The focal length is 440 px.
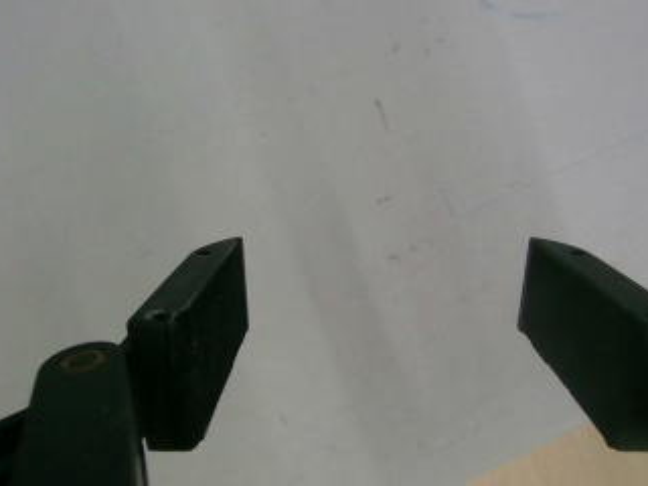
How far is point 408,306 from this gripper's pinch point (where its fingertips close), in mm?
101

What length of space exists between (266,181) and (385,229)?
0.195ft

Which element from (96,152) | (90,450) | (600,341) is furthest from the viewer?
(96,152)

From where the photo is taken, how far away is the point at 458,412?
210 millimetres

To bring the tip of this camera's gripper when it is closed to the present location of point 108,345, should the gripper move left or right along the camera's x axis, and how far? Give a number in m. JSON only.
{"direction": "left", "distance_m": 0.049}

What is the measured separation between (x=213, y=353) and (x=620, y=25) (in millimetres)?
243

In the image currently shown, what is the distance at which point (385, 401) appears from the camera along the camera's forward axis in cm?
20.8

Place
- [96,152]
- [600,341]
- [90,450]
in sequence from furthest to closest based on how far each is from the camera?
1. [96,152]
2. [600,341]
3. [90,450]

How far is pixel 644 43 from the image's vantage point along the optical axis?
0.683 feet

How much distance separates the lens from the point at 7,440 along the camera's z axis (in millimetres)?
61

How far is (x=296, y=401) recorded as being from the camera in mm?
206

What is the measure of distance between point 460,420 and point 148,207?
177 millimetres

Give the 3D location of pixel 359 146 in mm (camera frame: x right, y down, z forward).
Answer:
(17, -44, 203)

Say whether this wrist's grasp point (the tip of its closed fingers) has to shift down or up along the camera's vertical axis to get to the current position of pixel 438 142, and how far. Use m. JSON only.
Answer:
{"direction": "up", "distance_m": 0.054}

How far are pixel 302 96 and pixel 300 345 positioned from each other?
114 millimetres

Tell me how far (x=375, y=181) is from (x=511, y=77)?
82mm

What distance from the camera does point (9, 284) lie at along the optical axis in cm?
19.8

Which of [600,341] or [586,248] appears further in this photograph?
[586,248]

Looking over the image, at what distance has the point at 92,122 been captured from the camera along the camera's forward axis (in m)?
0.197

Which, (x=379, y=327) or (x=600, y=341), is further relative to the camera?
(x=379, y=327)

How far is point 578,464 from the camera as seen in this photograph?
217 mm

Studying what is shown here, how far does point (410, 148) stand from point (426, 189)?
20 mm

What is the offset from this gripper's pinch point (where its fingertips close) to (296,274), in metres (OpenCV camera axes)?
(-0.026, 0.008, 0.092)

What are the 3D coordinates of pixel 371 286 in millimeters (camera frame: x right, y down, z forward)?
(22, 20, 206)

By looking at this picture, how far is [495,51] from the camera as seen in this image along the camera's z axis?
20.5 centimetres

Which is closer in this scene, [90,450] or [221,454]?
[90,450]

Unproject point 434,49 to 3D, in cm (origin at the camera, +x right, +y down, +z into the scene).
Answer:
(5.2, -9.1, 20.3)
